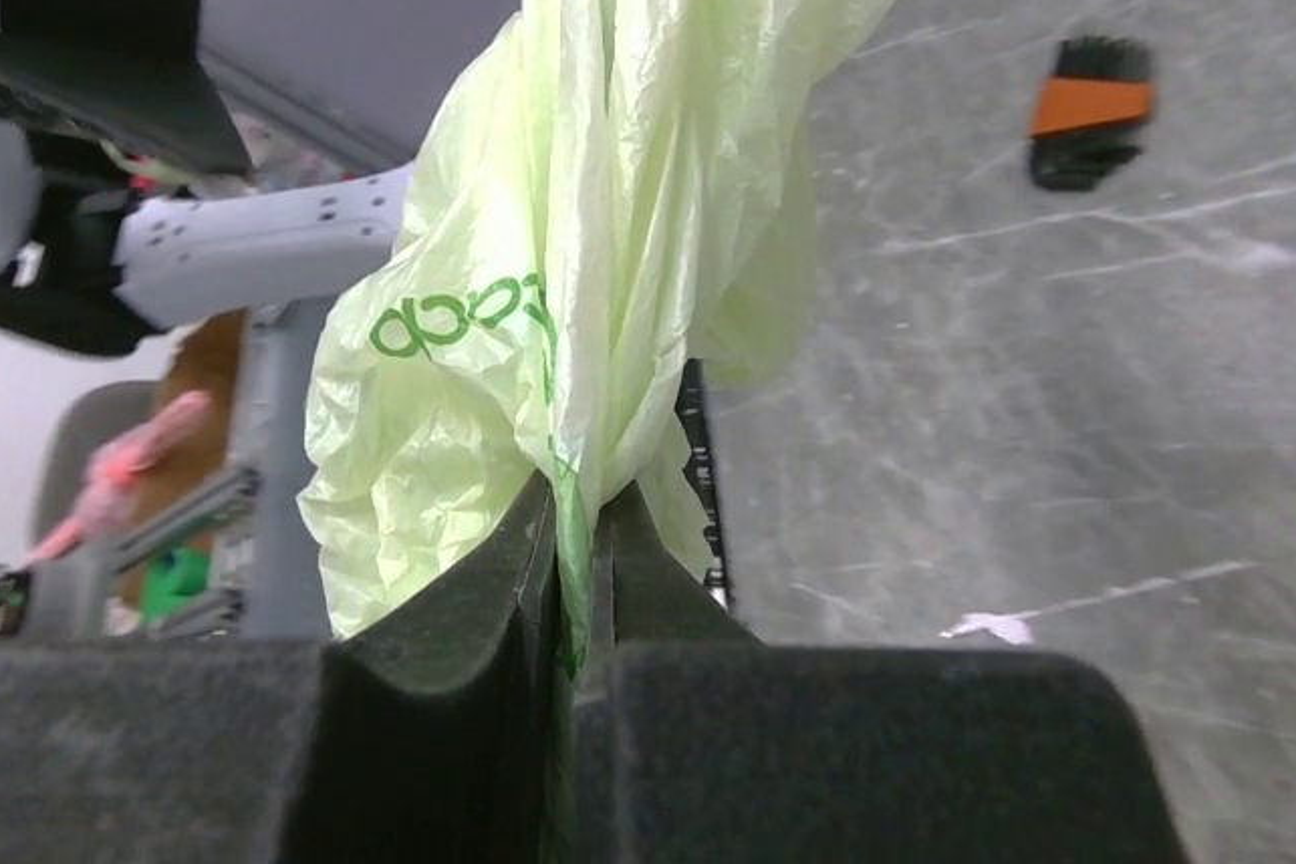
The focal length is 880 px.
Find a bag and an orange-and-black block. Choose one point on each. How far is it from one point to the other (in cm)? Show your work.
Bag: at (603, 258), depth ≈ 12.1 cm
Orange-and-black block: at (1095, 97), depth ≈ 40.1 cm
Difference in the image plane ≈ 24.8 cm
Depth difference = 40.1 - 12.1 = 28.0 cm
Distance = sqrt(difference in the image plane^2 + depth difference^2) = sqrt(24.8^2 + 28.0^2) = 37.4 cm
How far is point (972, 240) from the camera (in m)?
0.43
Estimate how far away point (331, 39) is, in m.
0.73
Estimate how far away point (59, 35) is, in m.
0.24
